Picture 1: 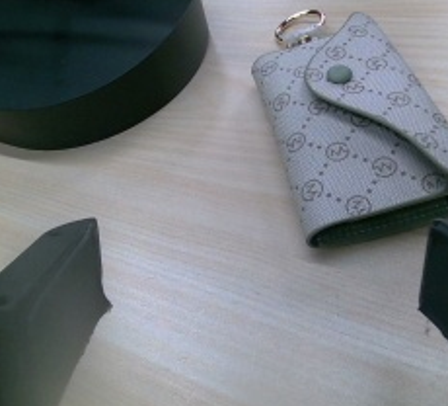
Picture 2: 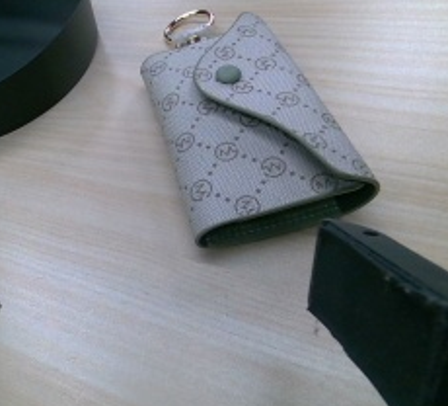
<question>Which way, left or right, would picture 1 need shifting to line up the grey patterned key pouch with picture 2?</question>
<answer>Left</answer>
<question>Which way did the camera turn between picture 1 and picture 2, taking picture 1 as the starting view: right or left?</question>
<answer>Right</answer>
